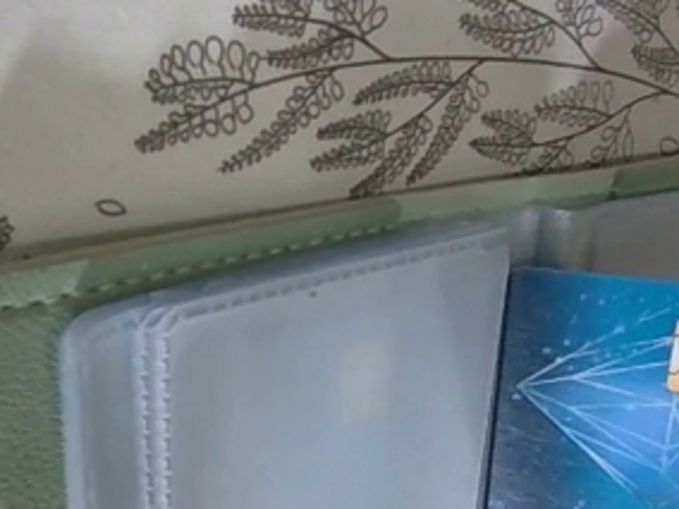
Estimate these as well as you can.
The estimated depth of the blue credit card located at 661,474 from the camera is 5 inches.
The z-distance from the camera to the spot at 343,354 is 4 inches.
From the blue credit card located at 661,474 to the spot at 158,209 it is 3 inches.
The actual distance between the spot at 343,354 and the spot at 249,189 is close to 1 inch.
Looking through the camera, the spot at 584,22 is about 5 inches away.
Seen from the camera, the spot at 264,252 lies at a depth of 4 inches.
